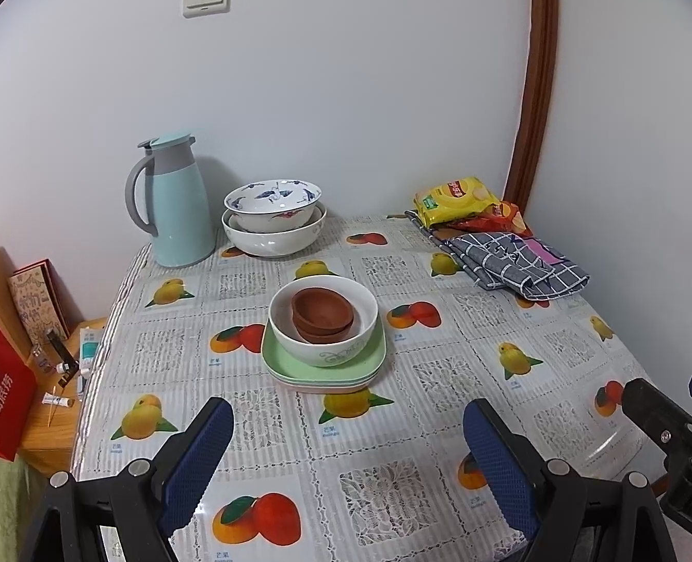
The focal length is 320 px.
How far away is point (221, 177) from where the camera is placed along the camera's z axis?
1.994 ft

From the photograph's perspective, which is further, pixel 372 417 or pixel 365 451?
pixel 372 417

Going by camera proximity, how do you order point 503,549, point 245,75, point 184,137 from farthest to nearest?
point 245,75 > point 184,137 > point 503,549

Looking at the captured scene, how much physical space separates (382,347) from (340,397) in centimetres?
7.4

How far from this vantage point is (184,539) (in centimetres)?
18.6

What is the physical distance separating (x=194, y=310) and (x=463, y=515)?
0.44m

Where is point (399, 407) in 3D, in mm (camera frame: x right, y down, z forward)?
(59, 140, 329)

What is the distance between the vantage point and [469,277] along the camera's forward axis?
55.8cm

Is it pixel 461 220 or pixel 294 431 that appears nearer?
pixel 294 431

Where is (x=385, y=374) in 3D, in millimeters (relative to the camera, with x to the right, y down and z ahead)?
(48, 112, 371)

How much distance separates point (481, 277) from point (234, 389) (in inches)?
17.08

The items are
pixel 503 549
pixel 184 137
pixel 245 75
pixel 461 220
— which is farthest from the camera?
pixel 461 220

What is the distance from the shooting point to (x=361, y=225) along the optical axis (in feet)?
2.28

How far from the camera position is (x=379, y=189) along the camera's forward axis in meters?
0.73

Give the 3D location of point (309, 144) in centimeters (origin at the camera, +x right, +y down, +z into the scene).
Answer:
(-7.7, -29.3, 63.0)

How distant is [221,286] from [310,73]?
17.87 inches

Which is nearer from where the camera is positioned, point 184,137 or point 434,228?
point 184,137

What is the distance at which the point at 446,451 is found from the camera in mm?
283

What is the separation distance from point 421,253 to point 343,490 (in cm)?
45.2

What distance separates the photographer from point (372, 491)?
9.80 inches

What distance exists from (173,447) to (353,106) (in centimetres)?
68.5

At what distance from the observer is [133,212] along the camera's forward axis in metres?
0.43

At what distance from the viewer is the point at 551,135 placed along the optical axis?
663 millimetres
